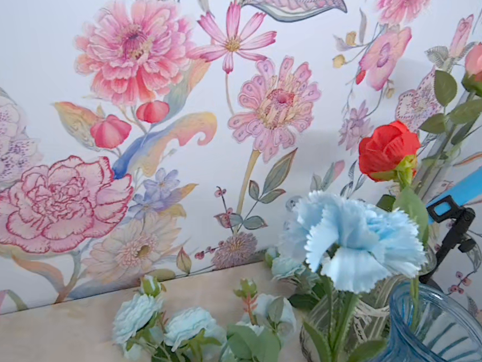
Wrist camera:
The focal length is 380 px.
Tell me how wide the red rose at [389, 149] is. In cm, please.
7.2 centimeters
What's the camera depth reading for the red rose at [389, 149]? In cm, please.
45.8 centimeters
